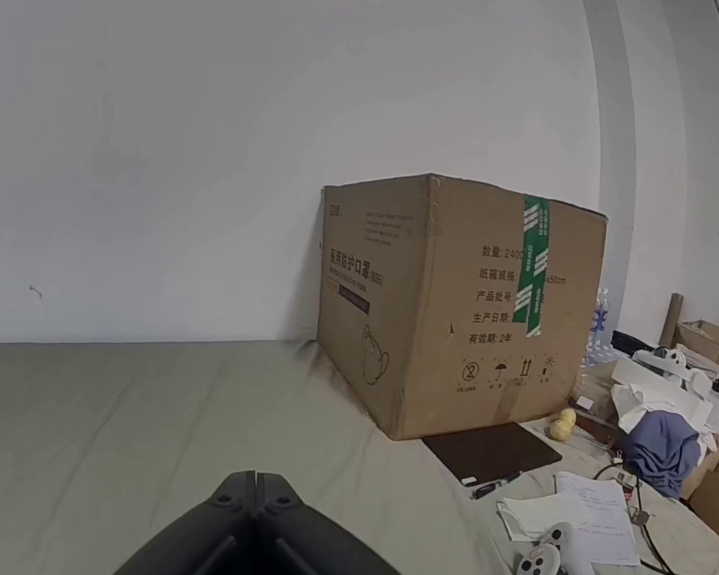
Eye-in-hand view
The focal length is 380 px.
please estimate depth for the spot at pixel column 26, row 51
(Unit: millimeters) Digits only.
712
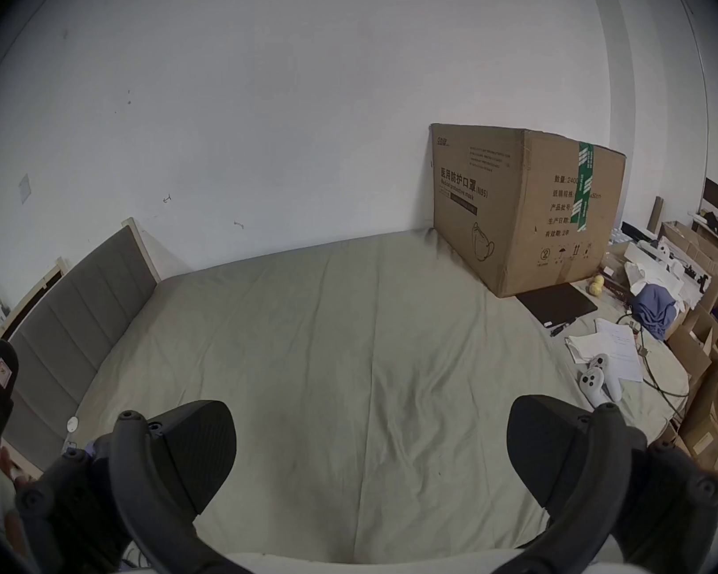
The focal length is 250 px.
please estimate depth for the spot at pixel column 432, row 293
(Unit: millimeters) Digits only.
766
